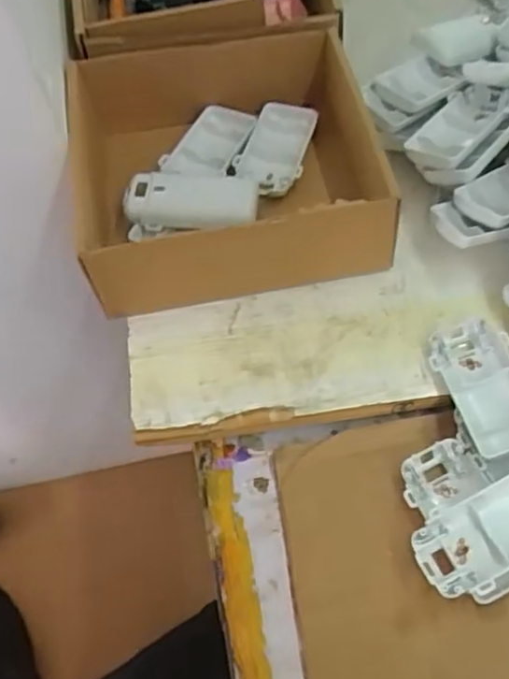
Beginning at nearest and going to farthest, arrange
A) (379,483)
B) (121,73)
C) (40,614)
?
(379,483)
(121,73)
(40,614)

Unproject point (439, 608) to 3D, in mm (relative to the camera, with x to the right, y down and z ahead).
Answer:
(106, 154, 376)

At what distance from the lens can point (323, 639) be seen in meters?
0.379

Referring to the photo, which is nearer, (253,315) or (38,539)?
(253,315)

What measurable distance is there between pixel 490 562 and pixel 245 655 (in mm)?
148

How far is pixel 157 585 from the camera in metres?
0.822

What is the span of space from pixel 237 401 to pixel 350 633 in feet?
0.513

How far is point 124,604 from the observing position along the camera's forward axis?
32.01 inches

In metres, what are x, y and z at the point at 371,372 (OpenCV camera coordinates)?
(0.077, 0.023, 0.444)

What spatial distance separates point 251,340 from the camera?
0.470 m

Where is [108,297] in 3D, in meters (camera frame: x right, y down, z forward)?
(-0.094, -0.026, 0.471)

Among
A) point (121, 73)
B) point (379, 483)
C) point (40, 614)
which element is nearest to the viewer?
point (379, 483)

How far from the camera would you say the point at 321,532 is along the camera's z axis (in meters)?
0.413

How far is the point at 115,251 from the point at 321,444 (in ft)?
0.576

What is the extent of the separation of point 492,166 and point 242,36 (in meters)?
0.212

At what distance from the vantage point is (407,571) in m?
0.390

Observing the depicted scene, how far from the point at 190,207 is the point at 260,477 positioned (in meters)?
0.199

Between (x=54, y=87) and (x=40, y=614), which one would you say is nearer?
(x=54, y=87)

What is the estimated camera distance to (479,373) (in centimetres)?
43.5

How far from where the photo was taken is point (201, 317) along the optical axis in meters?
0.483

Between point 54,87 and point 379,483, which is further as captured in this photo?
point 54,87

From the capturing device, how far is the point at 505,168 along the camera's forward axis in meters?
0.496

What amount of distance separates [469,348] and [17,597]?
624 mm
